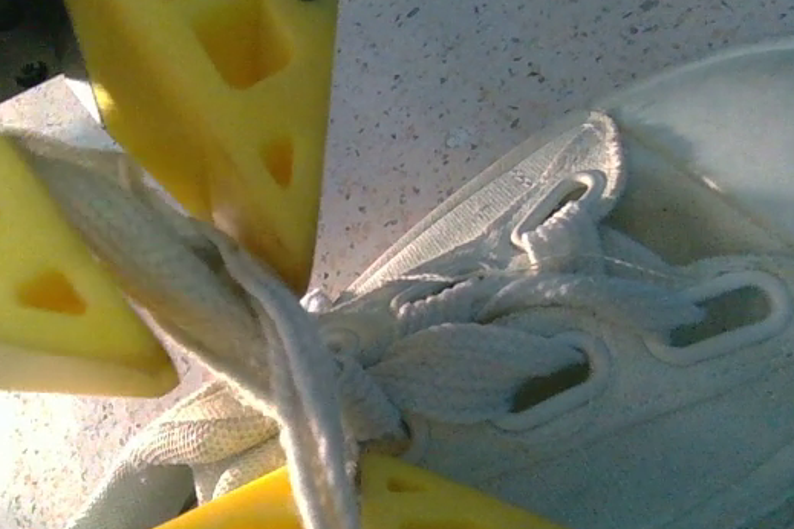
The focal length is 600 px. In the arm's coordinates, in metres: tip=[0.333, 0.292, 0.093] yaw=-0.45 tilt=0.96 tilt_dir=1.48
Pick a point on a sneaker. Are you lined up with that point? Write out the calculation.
Sneaker: at (592, 341)
Where the gripper would land if lowered vertically: (491, 504)
Error right in the image ≈ 0.037 m
Error up in the image ≈ 0.023 m
Image right, in the arm's axes = (cos(yaw), sin(yaw)) = (cos(-0.45), sin(-0.45)) = (0.900, -0.435)
Image up, in the arm's axes = (-sin(yaw), cos(yaw)) = (0.435, 0.900)
Move = error right × image right + error up × image up = 0.037 × (0.900, -0.435) + 0.023 × (0.435, 0.900) = (0.043, 0.005) m
New position = tip + move = (0.333, 0.292) + (0.043, 0.005) = (0.376, 0.297) m
Distance to move = √(0.043² + 0.005²) = 0.043 m
Lined up (within 0.02 m)? 0.043 ≥ 0.02, so no
